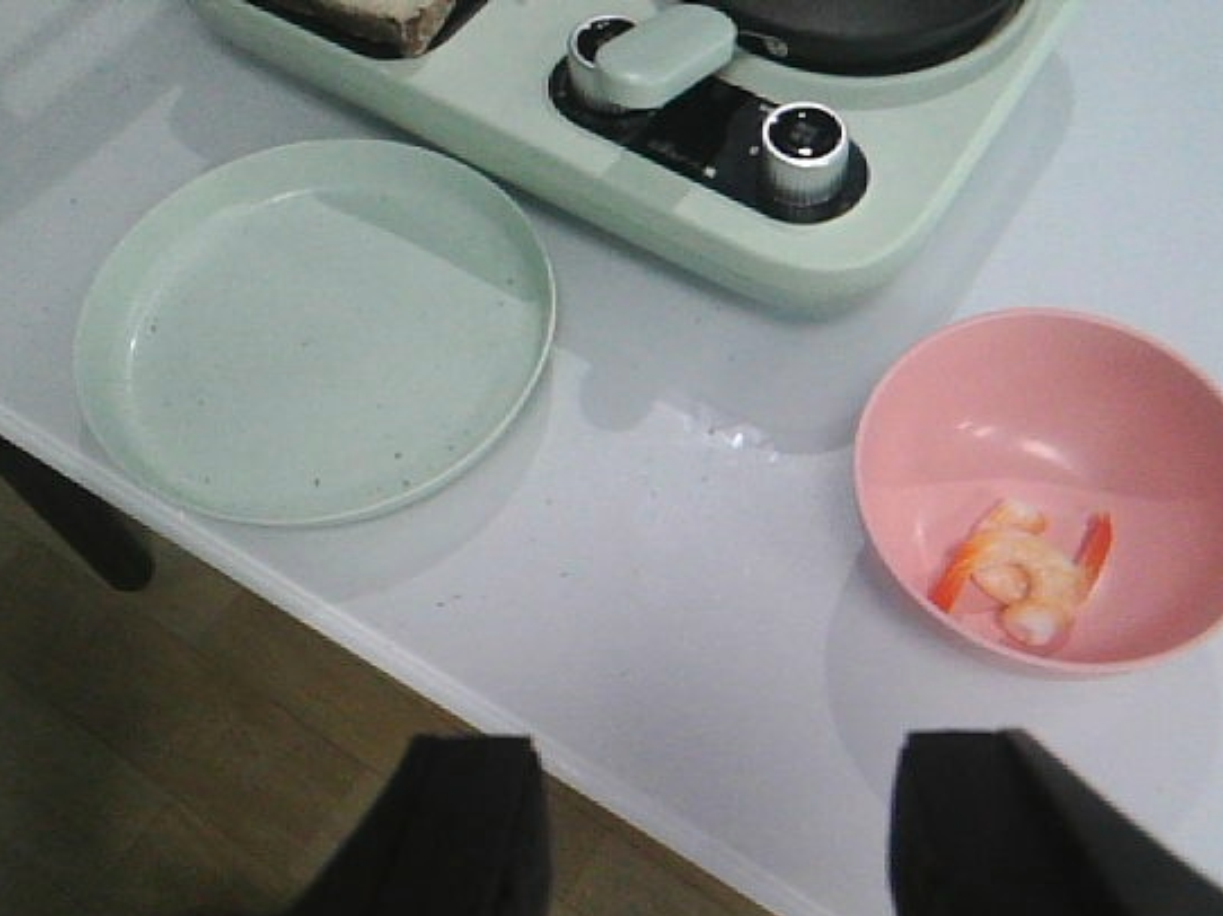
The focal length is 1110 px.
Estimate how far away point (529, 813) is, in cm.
10.0
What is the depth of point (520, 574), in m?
0.41
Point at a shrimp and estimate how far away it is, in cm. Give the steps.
Position in the image: (1041, 587)
Edge pixels: (968, 537), (1091, 590)
Apparent size = sqrt((1091 - 968)**2 + (590 - 537)**2) = 134 px
True size ~ 4.6 cm
Depth = focal length * true size / apparent size = 1110 * 4.6 / 134 = 38.1 cm
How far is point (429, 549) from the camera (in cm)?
41.4
